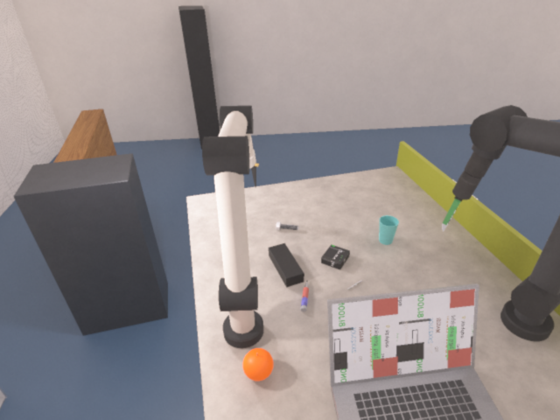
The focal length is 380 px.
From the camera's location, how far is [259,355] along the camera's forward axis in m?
0.900

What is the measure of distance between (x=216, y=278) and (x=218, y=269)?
4.4 cm

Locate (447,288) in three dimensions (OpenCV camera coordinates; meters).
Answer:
(0.385, 0.181, 0.858)

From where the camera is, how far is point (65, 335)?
2190mm

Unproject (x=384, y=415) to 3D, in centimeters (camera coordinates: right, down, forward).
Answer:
(23.0, 45.3, 82.7)

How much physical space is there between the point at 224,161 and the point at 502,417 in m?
0.819

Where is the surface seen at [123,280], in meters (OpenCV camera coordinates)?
(-0.823, 0.373, 2.037)

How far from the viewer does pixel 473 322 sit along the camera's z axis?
0.883 meters

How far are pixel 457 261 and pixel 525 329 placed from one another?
1.030ft

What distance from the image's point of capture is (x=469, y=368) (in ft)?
2.984

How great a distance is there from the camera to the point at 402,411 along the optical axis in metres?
0.832

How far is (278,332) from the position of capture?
3.393 ft

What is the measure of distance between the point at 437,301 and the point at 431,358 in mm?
147

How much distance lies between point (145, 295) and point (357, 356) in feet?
5.119

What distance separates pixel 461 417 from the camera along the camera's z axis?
0.814 meters

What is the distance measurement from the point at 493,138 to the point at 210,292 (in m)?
0.886

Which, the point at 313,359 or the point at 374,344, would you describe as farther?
the point at 313,359

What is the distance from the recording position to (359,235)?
137.4 centimetres

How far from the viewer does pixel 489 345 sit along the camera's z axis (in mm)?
975
